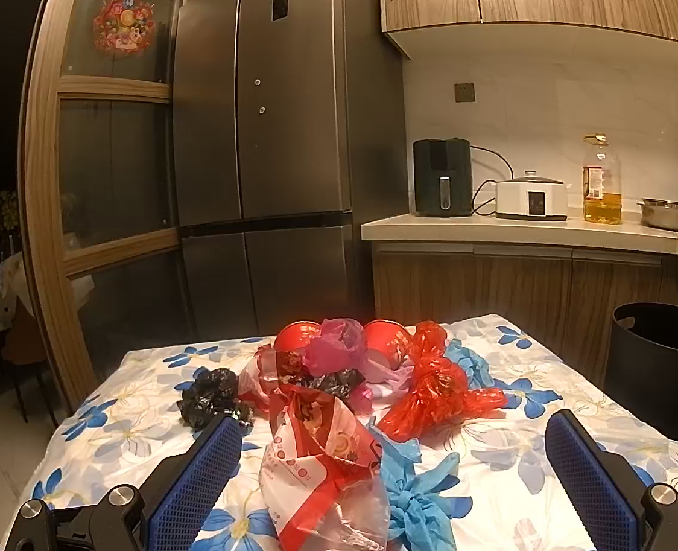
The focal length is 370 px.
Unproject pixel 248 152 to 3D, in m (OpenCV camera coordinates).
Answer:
(-0.294, -0.392, 1.129)

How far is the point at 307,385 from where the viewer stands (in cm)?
36.7

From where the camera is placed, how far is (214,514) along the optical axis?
0.252 m

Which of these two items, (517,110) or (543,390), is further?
(517,110)

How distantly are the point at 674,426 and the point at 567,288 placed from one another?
2.200ft

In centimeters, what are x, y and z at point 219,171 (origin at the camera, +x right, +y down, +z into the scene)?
(-41.4, -35.9, 119.9)

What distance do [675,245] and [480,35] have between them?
1.016 metres

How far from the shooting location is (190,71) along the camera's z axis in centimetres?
117.9

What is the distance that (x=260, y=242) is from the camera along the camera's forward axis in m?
1.183

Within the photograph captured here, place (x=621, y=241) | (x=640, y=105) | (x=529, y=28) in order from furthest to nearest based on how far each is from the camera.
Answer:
(x=640, y=105) > (x=529, y=28) > (x=621, y=241)

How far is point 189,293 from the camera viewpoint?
4.633ft

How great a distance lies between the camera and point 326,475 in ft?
0.727

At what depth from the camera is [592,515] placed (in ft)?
0.199

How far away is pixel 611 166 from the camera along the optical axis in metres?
1.051

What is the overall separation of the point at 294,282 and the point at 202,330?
1.705 feet

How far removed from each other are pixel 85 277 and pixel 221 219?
0.529 m

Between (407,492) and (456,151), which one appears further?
(456,151)

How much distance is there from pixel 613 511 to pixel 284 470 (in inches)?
7.96

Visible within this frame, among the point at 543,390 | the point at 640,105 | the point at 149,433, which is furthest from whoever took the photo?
the point at 640,105

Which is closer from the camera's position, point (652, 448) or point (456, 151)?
point (652, 448)

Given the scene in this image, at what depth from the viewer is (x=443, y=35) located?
1.175 meters

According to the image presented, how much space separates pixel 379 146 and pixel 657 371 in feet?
3.752

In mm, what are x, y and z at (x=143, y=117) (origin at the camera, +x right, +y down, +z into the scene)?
(-793, -640, 1250)
